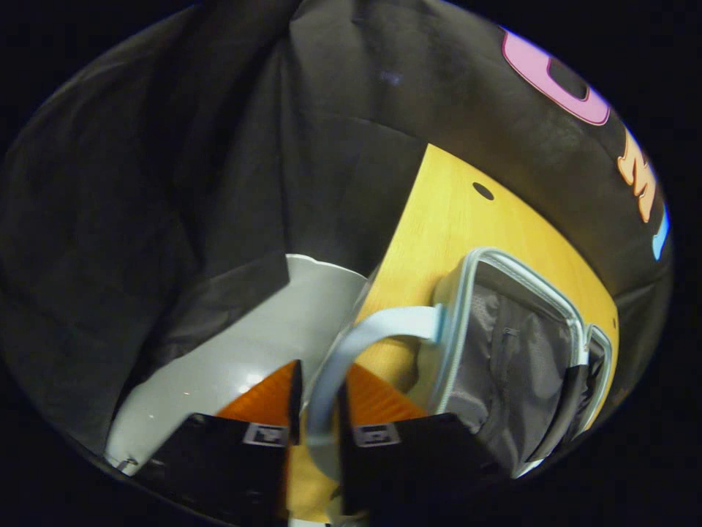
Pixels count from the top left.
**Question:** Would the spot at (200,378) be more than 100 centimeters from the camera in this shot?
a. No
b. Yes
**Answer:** a. No

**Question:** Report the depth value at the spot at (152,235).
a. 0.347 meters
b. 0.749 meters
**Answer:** a. 0.347 meters

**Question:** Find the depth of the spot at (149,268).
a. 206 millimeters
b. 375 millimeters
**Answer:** b. 375 millimeters

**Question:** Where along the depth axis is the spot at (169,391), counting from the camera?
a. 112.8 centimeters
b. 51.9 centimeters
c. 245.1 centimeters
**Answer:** b. 51.9 centimeters

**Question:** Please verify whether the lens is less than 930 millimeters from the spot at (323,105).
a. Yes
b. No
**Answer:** a. Yes

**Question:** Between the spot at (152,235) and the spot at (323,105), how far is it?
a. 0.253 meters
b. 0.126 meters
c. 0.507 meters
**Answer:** c. 0.507 meters

